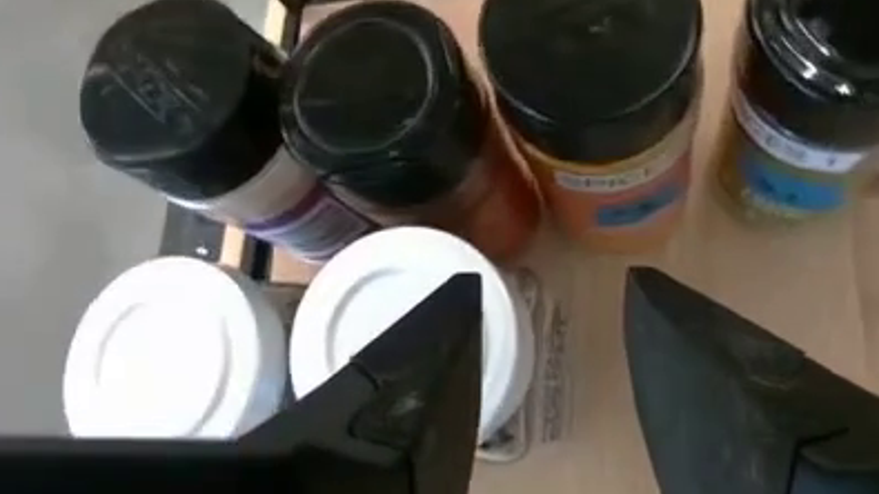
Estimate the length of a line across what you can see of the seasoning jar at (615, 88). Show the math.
Actual size ≈ 4.1 cm
Opposite edges: (492, 85), (697, 91)
Apparent size = sqrt((697 - 492)^2 + (91 - 85)^2) = 205 px
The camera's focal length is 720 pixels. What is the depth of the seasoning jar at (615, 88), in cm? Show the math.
Distance = focal length * actual size / apparent size = 720 * 4.1 / 205 = 14.4 cm
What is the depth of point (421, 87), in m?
0.150
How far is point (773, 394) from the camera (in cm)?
6.6
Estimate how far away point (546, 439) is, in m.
0.224
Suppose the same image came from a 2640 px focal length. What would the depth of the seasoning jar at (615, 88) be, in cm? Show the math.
Distance = focal length * actual size / apparent size = 2640 * 4.1 / 205 = 52.8 cm
